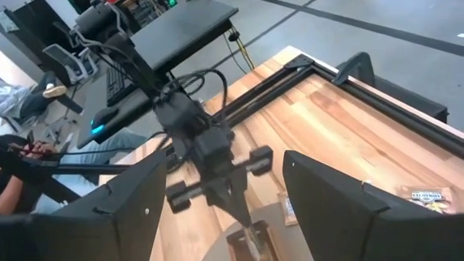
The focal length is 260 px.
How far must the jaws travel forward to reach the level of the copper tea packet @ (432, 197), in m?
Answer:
0.212 m ahead.
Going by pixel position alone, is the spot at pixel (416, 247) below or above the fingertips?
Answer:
In the photo, the spot at pixel (416, 247) is below the fingertips.
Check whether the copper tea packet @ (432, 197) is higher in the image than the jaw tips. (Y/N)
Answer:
N.
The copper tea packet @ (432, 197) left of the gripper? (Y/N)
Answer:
N
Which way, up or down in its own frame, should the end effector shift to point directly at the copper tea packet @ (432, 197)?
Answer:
It's down.
